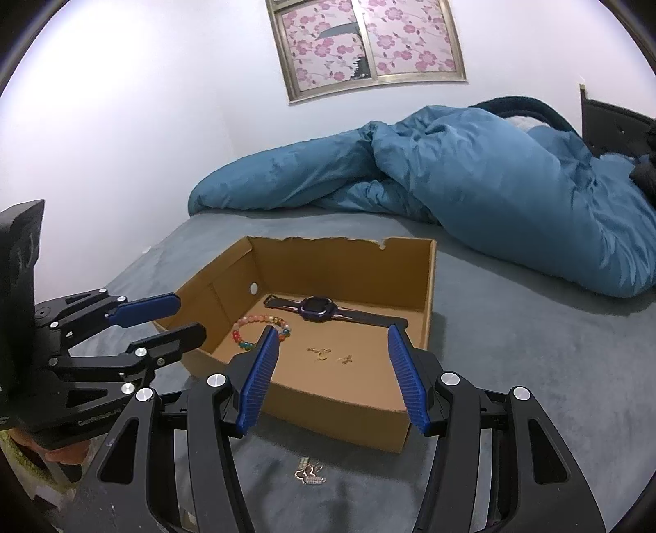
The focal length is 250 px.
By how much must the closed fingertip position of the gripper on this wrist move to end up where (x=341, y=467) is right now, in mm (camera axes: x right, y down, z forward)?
(6, 149, 55)

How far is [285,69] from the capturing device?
1.545 meters

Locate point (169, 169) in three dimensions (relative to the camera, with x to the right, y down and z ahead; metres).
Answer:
(-1.176, -0.714, 1.414)

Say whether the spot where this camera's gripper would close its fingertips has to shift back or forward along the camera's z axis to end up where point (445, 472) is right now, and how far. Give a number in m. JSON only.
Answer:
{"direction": "back", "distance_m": 0.089}

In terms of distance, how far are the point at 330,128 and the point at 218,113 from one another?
1.035 meters

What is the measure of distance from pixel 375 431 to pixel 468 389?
0.123 m

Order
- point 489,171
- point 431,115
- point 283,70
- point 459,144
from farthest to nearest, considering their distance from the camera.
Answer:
1. point 283,70
2. point 431,115
3. point 459,144
4. point 489,171

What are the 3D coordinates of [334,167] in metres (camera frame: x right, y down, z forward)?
(0.000, -0.282, 0.661)

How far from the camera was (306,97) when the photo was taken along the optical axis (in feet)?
5.407

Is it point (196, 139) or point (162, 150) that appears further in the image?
point (196, 139)

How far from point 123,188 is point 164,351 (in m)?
1.657

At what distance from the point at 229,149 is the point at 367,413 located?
2.383 m

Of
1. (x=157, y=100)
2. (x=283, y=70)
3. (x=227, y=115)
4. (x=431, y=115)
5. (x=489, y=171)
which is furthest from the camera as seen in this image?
(x=227, y=115)

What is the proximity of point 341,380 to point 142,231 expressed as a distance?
5.423 feet

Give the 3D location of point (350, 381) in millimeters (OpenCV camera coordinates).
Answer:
(19, 129, 269)

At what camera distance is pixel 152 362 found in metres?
0.105

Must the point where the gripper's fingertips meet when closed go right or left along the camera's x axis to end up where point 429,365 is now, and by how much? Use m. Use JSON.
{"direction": "right", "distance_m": 0.033}

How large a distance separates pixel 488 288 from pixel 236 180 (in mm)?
817

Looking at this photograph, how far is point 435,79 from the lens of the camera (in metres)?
1.311

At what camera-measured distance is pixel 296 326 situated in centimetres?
36.1

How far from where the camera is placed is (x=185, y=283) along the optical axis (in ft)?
0.965

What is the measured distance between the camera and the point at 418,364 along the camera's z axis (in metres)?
0.083

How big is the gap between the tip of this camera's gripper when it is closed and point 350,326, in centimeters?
22.0

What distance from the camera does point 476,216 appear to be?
0.364 metres

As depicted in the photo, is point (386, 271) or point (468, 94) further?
point (468, 94)

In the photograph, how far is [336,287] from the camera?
1.252 ft
